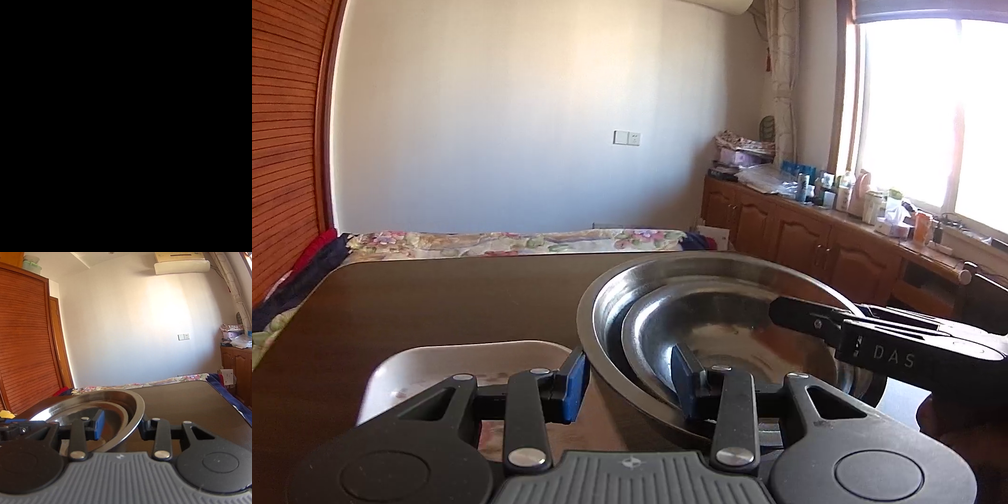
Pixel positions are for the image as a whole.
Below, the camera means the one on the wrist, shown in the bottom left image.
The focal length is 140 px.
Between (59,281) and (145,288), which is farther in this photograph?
(59,281)

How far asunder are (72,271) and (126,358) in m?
1.87

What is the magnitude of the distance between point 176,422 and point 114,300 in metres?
2.21

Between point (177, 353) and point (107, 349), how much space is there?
3.522ft

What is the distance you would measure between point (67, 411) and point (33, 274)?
5.137 ft

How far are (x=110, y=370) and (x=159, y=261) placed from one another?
190.2cm

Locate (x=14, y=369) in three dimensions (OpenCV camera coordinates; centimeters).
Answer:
(-83.6, -6.4, 83.6)

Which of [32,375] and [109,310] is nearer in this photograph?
[32,375]

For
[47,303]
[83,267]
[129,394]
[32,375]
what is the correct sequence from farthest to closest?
[83,267] > [47,303] > [32,375] > [129,394]

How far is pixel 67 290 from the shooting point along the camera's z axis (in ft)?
6.96

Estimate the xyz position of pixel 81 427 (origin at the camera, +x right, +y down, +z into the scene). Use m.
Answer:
(-0.026, 0.029, 0.078)

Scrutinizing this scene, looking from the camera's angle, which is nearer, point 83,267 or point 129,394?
point 129,394

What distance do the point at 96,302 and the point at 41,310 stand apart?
115.3 centimetres

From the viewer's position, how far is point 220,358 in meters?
1.84

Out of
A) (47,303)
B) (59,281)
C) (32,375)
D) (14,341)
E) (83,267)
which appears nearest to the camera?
(14,341)

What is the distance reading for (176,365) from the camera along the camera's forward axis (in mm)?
2041

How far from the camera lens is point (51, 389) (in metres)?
1.24

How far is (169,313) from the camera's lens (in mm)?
1885

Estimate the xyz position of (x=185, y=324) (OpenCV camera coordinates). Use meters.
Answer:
(0.866, -0.784, 1.867)

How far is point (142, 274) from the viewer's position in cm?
180.6

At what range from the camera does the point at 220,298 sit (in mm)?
1604

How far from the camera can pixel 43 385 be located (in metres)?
1.14

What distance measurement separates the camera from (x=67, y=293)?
213.5cm
